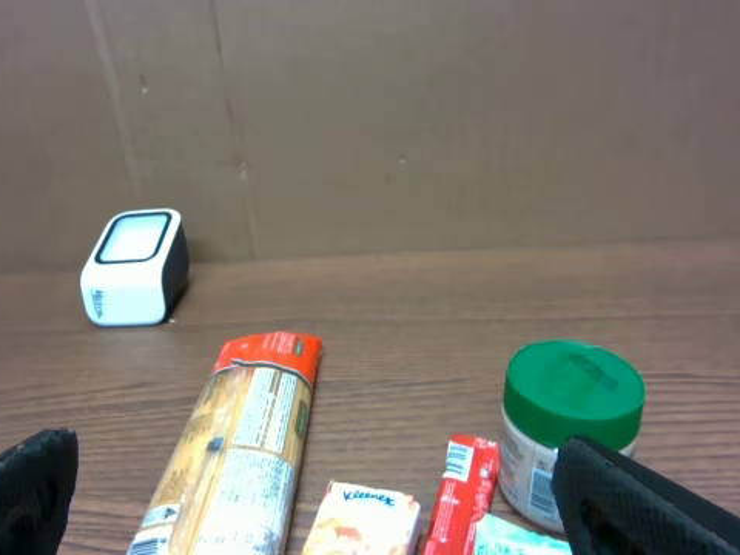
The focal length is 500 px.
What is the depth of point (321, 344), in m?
0.432
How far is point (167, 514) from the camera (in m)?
0.269
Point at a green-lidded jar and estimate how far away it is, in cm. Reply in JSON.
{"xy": [574, 386], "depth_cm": 25.2}
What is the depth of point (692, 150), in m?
0.542
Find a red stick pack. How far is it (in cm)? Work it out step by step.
Location: (464, 501)
Endpoints: (438, 493), (489, 505)
Size in the image = sqrt((489 - 438)^2 + (505 - 493)^2) = 52 px
Real size: about 2.9 cm
Distance from the camera = focal length * real size / size in the image = 500 * 2.9 / 52 = 27.9 cm
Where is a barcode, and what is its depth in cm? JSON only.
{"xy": [540, 501], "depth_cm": 26.1}
